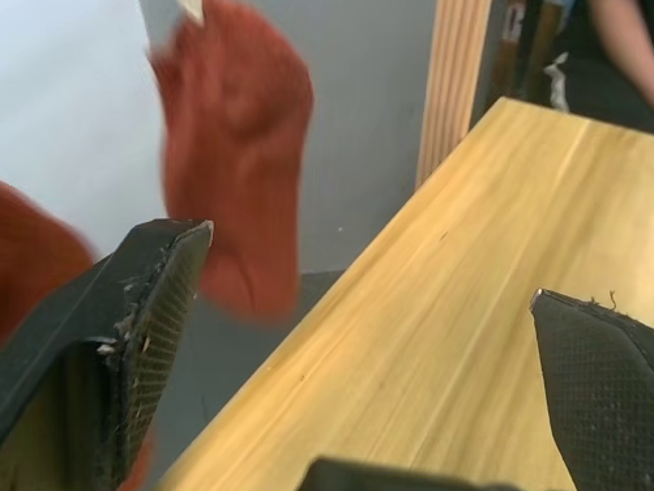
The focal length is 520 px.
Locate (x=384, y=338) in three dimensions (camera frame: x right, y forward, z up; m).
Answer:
(0.038, 0.341, -0.062)

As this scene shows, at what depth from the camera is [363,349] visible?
1.100ft

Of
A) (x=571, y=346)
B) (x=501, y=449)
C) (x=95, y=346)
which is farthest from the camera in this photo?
(x=501, y=449)

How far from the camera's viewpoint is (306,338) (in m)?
0.343

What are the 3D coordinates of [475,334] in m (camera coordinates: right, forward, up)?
(0.097, 0.335, -0.059)

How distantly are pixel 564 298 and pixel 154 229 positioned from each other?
76 millimetres

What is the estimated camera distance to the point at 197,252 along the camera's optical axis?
9.1cm

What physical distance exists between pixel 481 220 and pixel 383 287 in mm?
104

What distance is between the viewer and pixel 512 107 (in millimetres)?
531

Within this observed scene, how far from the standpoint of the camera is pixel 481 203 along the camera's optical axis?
1.397ft

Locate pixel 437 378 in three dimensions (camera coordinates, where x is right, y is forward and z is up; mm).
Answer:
(68, 313, -81)

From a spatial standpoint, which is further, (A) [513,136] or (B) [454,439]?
(A) [513,136]

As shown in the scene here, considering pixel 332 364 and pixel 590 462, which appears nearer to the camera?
pixel 590 462

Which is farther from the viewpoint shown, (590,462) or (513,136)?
(513,136)

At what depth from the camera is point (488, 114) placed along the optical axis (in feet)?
1.765

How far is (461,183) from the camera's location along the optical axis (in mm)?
449

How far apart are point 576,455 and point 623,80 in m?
0.969

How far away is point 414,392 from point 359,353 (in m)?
0.045

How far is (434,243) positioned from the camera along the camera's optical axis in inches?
15.95

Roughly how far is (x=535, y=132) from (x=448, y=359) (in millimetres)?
275

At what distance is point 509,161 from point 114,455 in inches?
17.68

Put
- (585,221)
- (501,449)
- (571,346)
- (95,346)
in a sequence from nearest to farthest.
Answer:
(95,346) → (571,346) → (501,449) → (585,221)

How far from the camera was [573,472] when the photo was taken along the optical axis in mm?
83
